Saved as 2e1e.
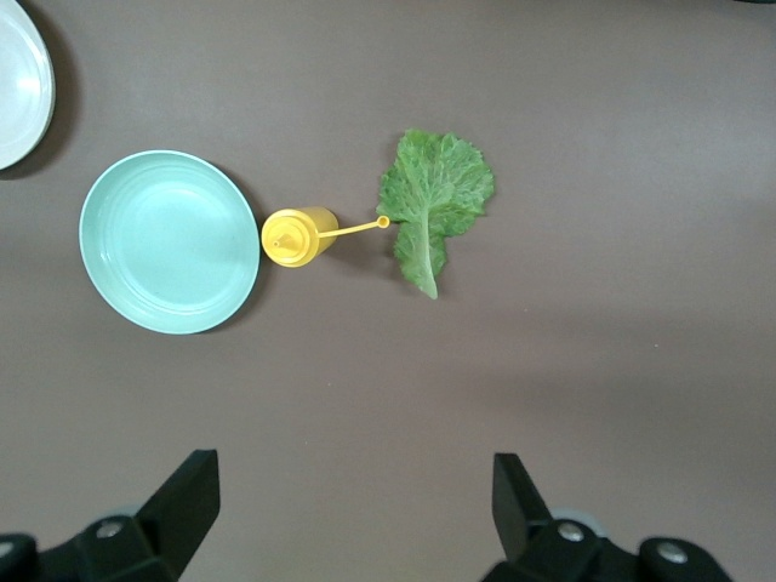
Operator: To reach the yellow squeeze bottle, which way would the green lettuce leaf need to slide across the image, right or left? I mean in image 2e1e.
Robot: left
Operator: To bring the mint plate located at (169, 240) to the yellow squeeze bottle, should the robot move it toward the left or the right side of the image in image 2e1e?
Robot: right
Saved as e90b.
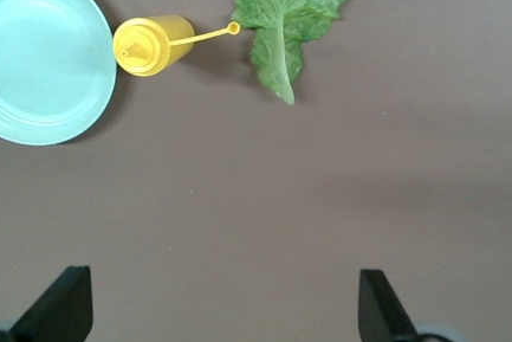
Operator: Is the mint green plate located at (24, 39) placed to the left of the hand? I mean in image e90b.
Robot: yes
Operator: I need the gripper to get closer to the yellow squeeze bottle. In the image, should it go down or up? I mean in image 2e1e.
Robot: up
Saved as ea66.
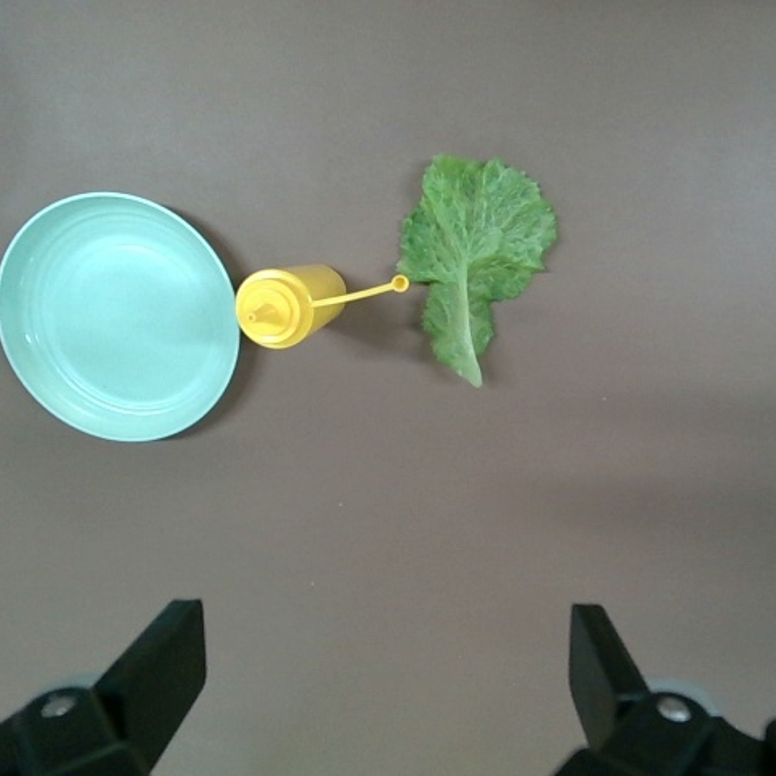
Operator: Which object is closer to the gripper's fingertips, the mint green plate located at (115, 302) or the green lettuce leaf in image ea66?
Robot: the green lettuce leaf
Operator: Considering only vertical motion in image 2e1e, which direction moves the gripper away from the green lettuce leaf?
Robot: down
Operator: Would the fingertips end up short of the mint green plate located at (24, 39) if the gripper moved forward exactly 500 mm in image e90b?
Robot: no
